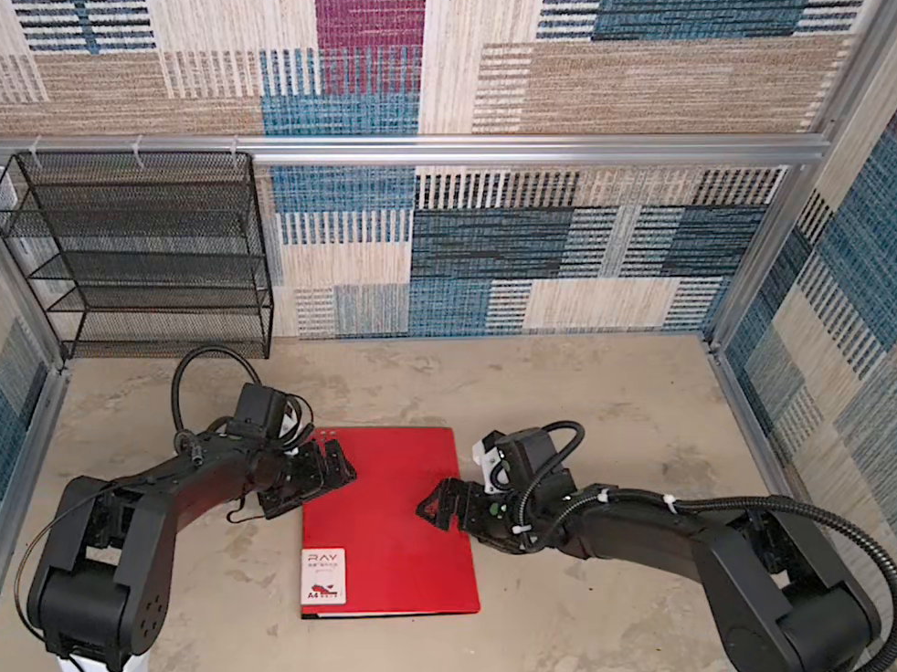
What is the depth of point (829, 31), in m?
0.87
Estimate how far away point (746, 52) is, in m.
0.89
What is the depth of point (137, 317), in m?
1.22
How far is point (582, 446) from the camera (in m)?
0.81
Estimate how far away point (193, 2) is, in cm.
82.4
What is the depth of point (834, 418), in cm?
97.9
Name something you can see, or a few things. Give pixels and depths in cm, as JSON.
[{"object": "black wire shelf rack", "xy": [127, 255], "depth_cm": 112.3}]
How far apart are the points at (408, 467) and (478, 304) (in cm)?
32.6
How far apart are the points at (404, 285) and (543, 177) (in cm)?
28.5
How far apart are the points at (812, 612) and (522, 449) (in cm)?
33.1
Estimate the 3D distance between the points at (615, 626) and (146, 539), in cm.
64.2
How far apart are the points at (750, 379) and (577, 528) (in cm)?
68.6
